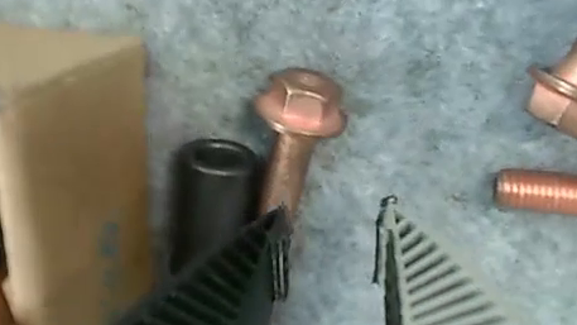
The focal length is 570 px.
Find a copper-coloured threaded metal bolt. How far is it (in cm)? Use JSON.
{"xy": [301, 104], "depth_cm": 11.9}
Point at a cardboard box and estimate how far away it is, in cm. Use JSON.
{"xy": [62, 144], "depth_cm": 9.7}
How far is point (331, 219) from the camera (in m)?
0.145
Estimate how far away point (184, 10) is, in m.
0.129
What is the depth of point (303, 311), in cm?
15.6
